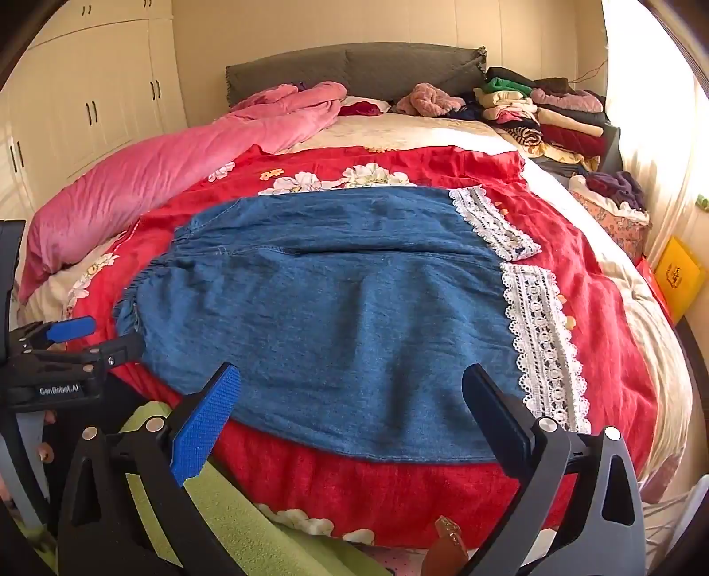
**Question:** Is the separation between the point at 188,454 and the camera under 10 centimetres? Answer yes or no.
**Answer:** yes

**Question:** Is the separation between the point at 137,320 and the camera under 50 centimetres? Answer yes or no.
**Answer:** yes

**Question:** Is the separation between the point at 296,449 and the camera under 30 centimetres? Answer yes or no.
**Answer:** yes

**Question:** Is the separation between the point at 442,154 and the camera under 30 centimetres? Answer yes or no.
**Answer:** no

